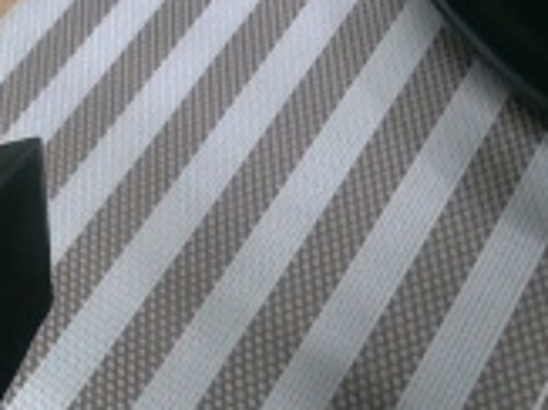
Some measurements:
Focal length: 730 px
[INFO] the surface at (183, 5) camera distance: 19.2 centimeters
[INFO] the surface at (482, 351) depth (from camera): 15.3 centimeters
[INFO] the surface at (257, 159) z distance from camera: 17.3 centimeters
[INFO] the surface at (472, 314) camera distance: 15.6 centimeters
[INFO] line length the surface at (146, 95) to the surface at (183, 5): 2.9 centimeters
